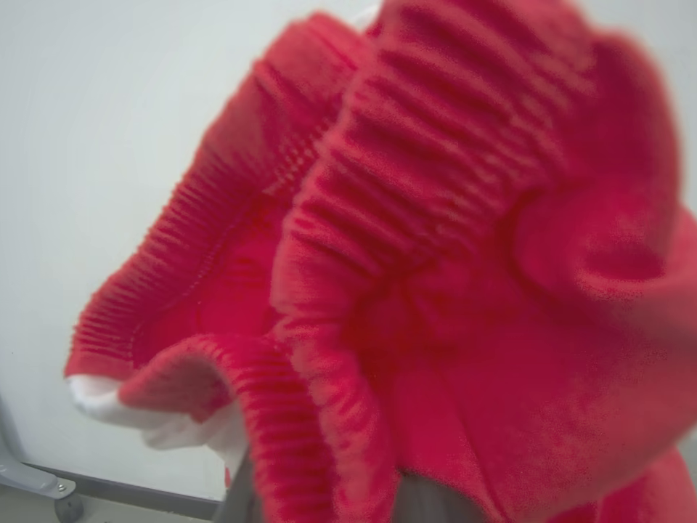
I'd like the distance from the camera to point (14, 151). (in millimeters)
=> 617 mm.
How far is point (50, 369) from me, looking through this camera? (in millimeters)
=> 693 mm.
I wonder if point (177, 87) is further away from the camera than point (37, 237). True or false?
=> False.
